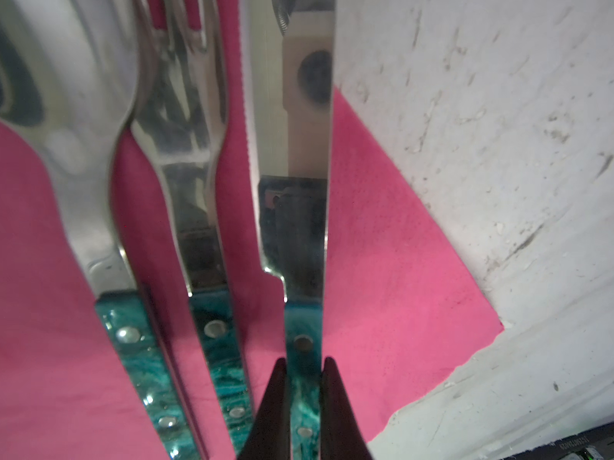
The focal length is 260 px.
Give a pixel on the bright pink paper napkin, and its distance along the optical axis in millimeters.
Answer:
(383, 278), 99 millimeters

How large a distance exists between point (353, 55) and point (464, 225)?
0.073 m

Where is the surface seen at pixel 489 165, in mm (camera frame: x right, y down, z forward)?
(64, -21, 91)

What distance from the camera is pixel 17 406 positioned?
8.9 cm

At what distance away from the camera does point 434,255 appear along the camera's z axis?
9.8 cm

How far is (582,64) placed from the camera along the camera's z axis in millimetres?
81

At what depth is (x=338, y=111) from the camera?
6.9 cm

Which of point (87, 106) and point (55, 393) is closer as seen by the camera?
point (87, 106)

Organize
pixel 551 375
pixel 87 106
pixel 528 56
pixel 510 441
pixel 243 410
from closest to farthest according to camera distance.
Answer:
pixel 87 106 → pixel 528 56 → pixel 243 410 → pixel 551 375 → pixel 510 441

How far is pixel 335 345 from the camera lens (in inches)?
4.39

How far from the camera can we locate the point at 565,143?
94mm

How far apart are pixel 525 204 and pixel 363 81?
84 millimetres

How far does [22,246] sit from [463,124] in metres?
0.128

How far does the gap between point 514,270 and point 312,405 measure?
0.349ft

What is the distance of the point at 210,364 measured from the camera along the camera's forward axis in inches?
3.51

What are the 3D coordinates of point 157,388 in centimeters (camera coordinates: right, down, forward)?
(-5.1, 5.1, 9.0)

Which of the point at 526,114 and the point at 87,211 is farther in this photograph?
the point at 526,114

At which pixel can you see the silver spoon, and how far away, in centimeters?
(65,138), 5.4 centimeters

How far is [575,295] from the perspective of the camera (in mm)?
142

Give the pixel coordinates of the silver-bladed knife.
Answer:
(295, 160)
